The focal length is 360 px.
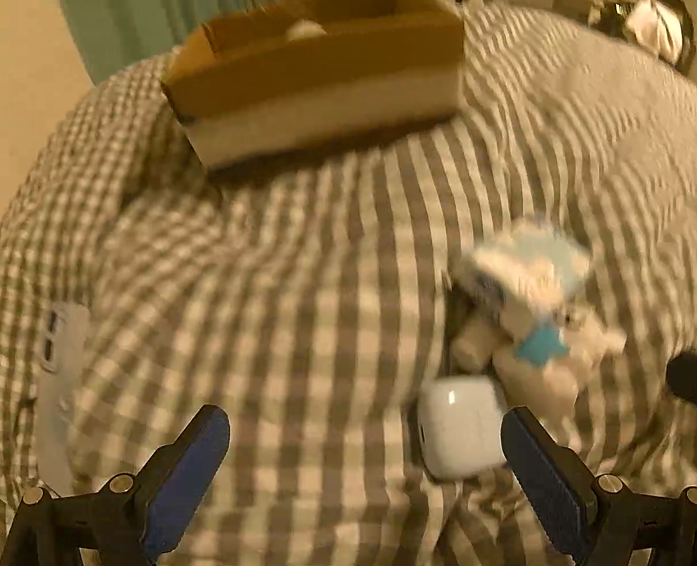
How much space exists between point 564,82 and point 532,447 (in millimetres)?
388

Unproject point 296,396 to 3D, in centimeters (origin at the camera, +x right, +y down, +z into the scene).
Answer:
(-2.3, 4.9, 14.7)

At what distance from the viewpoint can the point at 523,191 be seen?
0.728ft

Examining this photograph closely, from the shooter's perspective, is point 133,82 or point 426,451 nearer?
point 426,451

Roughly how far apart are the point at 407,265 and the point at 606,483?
13.2 cm

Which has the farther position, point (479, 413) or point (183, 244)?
point (183, 244)

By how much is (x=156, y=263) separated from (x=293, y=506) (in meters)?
0.167

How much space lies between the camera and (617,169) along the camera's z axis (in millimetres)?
222

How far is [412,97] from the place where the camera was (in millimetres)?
242

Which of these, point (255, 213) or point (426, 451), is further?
point (255, 213)

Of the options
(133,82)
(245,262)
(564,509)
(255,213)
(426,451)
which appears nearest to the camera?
(564,509)

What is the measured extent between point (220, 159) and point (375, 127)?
122 millimetres

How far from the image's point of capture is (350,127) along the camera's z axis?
9.99 inches

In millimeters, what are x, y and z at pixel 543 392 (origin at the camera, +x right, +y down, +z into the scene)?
(93, 51, 145)

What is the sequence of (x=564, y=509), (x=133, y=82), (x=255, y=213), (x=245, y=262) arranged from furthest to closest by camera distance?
(x=133, y=82), (x=255, y=213), (x=245, y=262), (x=564, y=509)

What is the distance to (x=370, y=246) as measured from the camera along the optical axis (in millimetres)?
183

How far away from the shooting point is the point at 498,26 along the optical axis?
39.2 cm

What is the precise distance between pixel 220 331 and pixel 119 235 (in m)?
0.143

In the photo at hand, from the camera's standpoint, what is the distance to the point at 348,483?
0.433 ft

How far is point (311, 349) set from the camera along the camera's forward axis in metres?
0.155

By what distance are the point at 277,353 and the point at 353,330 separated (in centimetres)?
3.6

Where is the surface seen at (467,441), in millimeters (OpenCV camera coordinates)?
(55, 73, 147)

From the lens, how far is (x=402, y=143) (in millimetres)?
263
